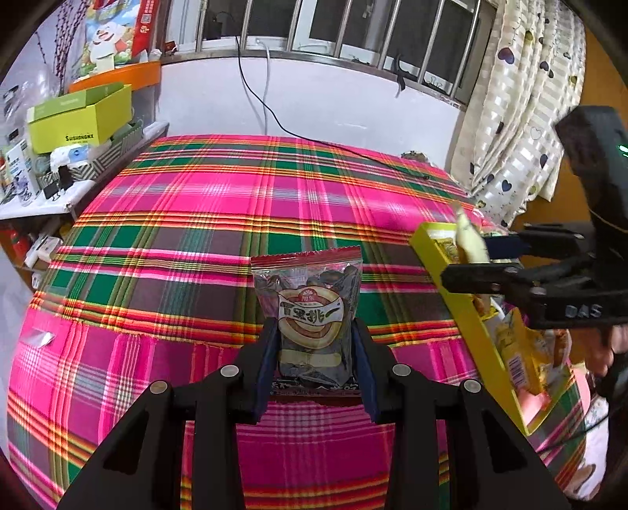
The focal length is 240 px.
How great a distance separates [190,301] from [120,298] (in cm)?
7.6

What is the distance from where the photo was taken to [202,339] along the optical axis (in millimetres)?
170

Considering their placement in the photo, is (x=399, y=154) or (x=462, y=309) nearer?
(x=462, y=309)

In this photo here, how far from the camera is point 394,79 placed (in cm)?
55.8

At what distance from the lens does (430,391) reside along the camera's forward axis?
0.211 ft

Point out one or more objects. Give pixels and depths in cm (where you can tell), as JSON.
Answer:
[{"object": "pouch", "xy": [471, 243], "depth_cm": 12.2}, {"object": "black cable", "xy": [349, 150]}, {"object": "pink plaid table", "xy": [196, 219], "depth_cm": 26.1}, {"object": "yellow box", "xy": [463, 310], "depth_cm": 20.9}, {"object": "lime box", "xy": [79, 117]}]

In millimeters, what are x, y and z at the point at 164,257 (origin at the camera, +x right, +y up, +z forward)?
(-152, 6, 216)

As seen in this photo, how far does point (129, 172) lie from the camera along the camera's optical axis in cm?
32.0

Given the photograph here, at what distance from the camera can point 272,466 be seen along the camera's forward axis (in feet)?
0.381

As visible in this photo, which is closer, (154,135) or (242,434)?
(242,434)

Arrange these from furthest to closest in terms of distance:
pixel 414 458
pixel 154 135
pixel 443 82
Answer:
pixel 443 82, pixel 154 135, pixel 414 458

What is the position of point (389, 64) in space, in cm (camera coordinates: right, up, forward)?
(25.4, 64.8, 55.8)

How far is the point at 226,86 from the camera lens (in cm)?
54.8

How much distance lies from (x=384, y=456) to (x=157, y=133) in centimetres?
85.4

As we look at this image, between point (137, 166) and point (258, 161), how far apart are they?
23.7 cm

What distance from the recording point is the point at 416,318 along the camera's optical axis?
0.721 feet

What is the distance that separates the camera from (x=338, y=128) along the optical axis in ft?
2.225

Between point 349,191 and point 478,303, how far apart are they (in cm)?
24.9
